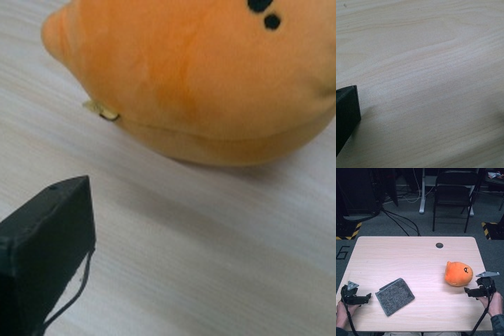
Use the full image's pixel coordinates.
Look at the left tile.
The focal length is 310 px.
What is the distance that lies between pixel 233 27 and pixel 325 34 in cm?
3.2

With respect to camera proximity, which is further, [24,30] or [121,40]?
[24,30]

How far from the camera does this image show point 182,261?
16.8cm

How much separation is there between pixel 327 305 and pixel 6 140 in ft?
0.71

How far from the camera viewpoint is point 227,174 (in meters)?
0.18

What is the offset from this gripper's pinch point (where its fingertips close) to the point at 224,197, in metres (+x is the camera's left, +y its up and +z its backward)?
(-0.012, -0.011, -0.068)

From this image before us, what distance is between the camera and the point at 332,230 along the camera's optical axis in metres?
0.16

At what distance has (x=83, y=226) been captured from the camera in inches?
3.43

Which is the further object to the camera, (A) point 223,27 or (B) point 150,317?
(B) point 150,317

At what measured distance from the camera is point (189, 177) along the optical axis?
187mm

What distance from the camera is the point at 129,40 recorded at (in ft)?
0.38

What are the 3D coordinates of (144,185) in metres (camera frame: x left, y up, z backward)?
(0.013, -0.011, -0.188)

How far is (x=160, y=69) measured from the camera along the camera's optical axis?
0.11 meters

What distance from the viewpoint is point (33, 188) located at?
196 mm

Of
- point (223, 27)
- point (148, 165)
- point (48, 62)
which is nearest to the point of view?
point (223, 27)

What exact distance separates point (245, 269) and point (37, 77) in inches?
7.66

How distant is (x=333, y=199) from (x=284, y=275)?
0.05m

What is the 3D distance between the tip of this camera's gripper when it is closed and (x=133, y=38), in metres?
0.07

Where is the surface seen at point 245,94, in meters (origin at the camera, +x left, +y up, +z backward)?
(-0.028, 0.026, -0.106)

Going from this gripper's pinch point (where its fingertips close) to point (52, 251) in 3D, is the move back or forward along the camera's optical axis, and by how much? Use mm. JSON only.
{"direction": "back", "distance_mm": 37}

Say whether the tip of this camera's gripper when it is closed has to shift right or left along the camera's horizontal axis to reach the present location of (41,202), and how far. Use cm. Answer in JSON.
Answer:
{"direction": "left", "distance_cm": 5.3}

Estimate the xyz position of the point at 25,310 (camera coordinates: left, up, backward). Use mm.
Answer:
(29, -29, -65)

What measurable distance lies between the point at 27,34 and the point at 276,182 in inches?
8.64

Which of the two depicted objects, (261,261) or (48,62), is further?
(48,62)

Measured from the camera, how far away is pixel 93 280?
0.557 ft

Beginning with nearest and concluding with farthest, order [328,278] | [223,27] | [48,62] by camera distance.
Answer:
[223,27] → [328,278] → [48,62]

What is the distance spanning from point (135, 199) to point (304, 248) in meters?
0.10
